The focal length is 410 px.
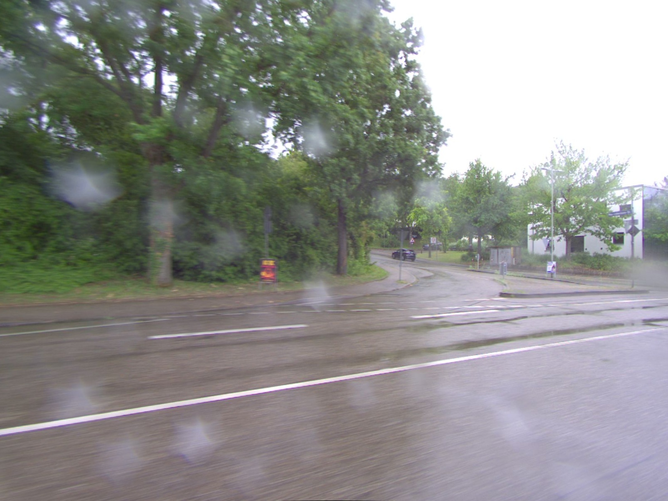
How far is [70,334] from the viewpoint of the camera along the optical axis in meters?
14.8

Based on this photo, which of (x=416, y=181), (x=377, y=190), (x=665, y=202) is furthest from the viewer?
(x=665, y=202)

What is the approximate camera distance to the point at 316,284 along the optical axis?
17985 millimetres

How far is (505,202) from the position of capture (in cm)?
5046

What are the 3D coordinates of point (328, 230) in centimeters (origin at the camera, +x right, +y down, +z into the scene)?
(-31, -112, 2425)

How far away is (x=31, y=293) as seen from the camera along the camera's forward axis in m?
11.8

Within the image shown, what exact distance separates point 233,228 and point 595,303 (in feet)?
47.4

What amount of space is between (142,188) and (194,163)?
410 centimetres

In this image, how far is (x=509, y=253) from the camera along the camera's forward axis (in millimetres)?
48989

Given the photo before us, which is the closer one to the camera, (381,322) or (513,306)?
(381,322)

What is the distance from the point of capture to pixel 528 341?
6.99 meters

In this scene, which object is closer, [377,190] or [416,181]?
[416,181]

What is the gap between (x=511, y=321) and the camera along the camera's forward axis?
29.5 ft

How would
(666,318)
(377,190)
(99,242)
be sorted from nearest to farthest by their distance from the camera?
(666,318) → (99,242) → (377,190)

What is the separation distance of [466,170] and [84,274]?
46998 mm

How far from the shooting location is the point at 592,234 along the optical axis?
50267mm

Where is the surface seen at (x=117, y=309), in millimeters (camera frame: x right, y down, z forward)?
(-5749, 1493, 10911)

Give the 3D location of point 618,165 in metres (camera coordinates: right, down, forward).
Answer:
(28.73, -8.19, 41.41)

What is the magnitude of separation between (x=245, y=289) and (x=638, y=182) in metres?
49.2

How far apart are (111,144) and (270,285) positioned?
10764mm

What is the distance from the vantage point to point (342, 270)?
76.0 ft

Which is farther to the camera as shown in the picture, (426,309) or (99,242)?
(99,242)

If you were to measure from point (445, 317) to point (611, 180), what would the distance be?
4134 cm
